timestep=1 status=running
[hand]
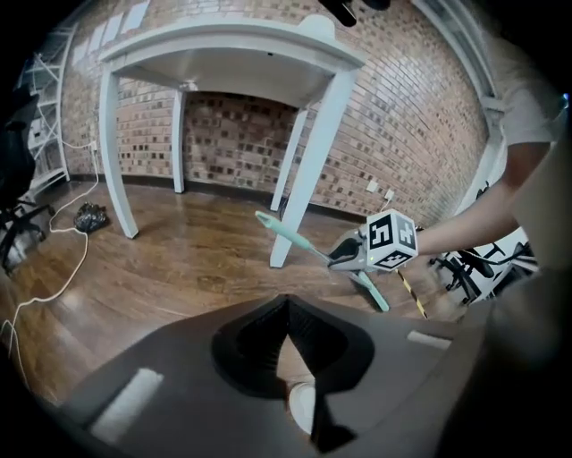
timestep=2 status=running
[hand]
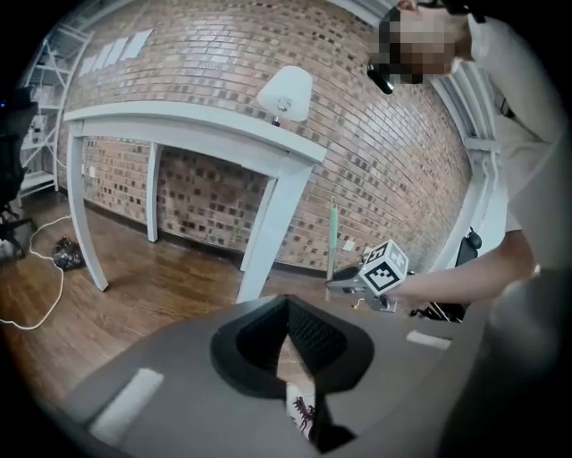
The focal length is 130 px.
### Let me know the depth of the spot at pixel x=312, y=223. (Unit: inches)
37.2 inches

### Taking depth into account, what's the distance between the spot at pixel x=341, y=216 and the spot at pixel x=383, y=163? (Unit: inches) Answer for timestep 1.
23.3 inches

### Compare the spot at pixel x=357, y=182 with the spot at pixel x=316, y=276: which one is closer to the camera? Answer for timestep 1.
the spot at pixel x=316, y=276

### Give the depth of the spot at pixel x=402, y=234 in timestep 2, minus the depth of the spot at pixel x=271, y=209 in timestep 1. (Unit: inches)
7.6 inches

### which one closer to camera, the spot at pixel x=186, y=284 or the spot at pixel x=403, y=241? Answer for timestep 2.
the spot at pixel x=186, y=284

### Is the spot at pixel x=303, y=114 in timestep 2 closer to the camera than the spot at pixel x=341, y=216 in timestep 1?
yes

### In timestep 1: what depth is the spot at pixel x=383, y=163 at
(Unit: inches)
35.7 inches

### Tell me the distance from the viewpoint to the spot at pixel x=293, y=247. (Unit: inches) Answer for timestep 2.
39.5 inches

